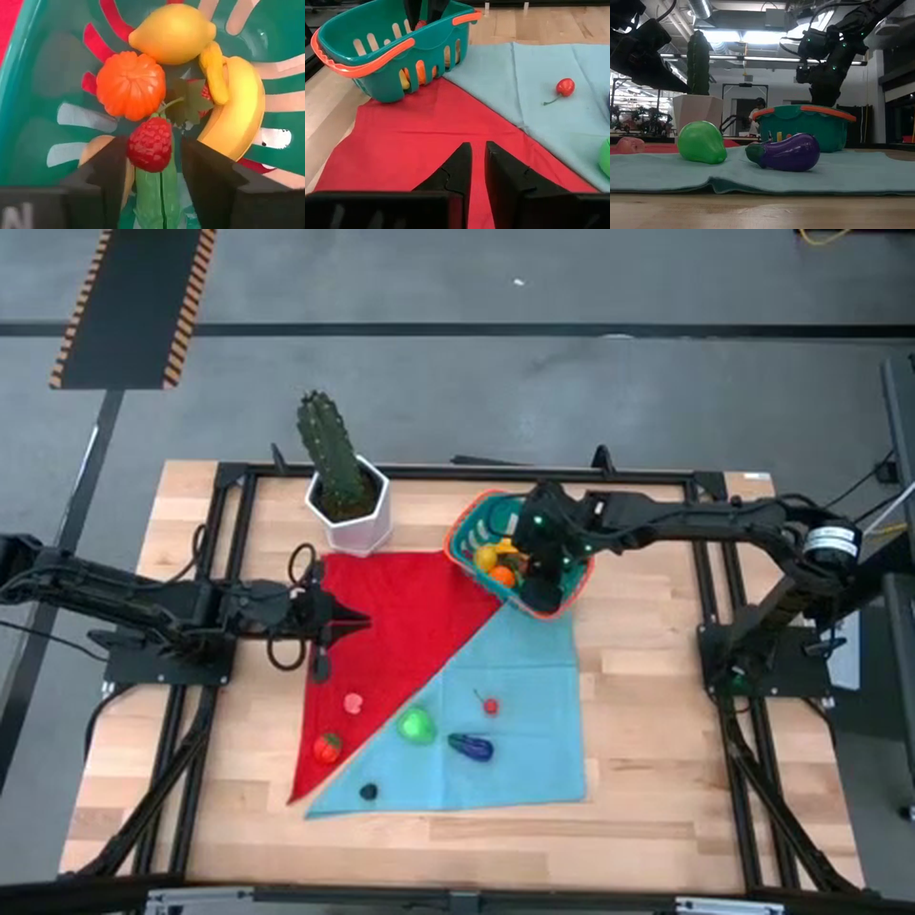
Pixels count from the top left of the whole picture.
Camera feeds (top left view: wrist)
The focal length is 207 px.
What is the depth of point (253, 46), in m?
0.169
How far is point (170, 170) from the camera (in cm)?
14.9
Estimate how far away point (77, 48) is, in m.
0.123
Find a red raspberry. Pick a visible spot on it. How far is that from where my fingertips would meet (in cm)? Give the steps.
Where the fingertips would meet: at (150, 148), depth: about 10.9 cm
Red raspberry: at (149, 143), depth: about 9.8 cm
Ahead = object depth - fingertip depth = 9.8 - 10.9 = -1.1 cm
Right of the fingertips: about -0.2 cm
Down from the fingertips: about -0.4 cm
Straight-line distance = sqrt(ahead^2 + right^2 + down^2) = sqrt((-1.1)^2 + (-0.2)^2 + (-0.4)^2) = 1.2 cm
